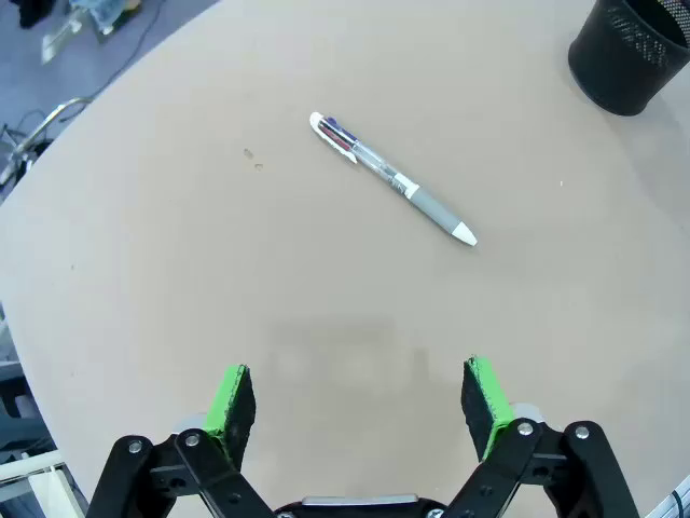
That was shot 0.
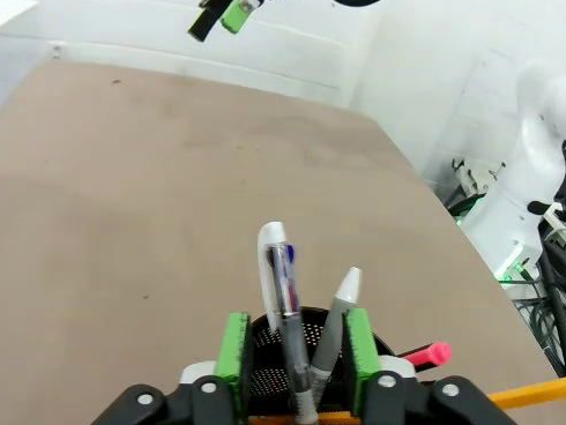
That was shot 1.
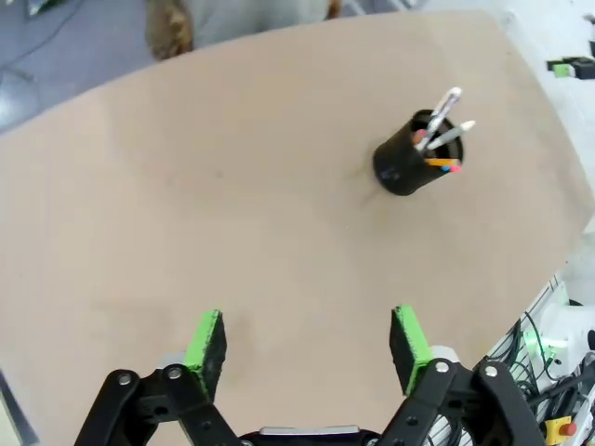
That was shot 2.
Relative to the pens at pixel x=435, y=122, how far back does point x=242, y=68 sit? Point x=242, y=68 is 0.064 m farther back.
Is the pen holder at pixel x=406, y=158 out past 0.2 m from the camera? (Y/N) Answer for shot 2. Y.
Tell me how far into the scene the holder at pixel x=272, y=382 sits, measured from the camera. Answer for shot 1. Roughly 0.181 m from the viewpoint.
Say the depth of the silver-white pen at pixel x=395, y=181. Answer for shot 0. Around 0.245 m.
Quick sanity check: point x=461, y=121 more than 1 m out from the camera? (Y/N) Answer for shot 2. N.
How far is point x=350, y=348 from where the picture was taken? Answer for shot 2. About 0.387 m.
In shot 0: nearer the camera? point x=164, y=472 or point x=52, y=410 Point x=164, y=472 is nearer the lens.
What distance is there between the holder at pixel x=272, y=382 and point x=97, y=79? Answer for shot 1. They're about 0.529 m apart.
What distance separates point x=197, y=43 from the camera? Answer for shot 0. About 0.290 m from the camera.
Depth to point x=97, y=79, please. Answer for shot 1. 0.549 m or so.
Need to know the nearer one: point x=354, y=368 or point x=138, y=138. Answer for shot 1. That would be point x=354, y=368.
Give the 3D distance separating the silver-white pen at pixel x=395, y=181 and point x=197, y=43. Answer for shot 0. It comes to 0.220 m.
